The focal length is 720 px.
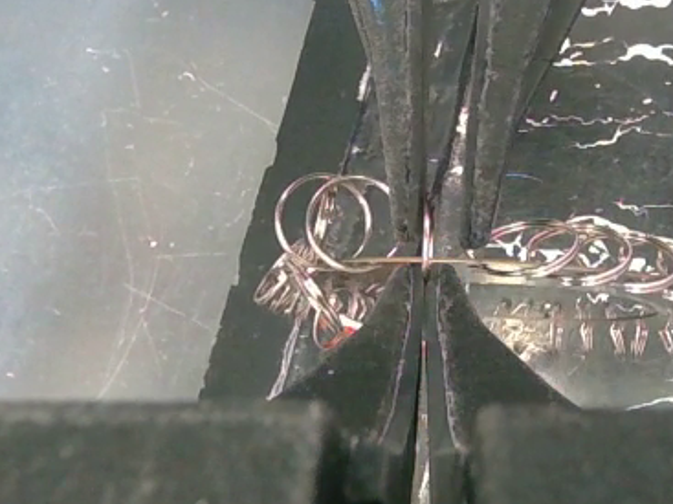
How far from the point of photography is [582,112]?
1.303ft

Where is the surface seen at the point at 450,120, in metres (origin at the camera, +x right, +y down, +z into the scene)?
(0.072, -0.083, 0.444)

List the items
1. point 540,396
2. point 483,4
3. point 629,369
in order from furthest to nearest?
point 629,369 > point 483,4 > point 540,396

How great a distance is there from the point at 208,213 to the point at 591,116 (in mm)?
259

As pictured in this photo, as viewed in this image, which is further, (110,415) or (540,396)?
(540,396)

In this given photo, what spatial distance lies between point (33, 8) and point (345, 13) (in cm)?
30.6

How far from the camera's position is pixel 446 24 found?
454mm

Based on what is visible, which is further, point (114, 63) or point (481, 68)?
point (114, 63)

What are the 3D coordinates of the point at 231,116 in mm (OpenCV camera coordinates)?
(-72, -95, 510)

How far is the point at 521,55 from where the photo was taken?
0.121m

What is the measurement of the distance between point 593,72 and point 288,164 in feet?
0.665

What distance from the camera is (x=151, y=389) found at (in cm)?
48.9

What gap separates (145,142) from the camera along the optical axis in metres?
0.541

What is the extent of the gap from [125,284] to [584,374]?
312 millimetres

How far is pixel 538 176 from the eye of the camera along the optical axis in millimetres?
401

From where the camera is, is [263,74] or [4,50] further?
[4,50]

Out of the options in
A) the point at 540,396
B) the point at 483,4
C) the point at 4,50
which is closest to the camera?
the point at 540,396

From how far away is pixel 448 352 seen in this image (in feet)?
0.317

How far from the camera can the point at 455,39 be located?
17.74 inches

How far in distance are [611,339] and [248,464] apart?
1.200 feet

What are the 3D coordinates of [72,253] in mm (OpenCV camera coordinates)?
(-188, 0, 547)

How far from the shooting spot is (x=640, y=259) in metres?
0.365

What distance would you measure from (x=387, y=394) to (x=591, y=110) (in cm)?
35.5
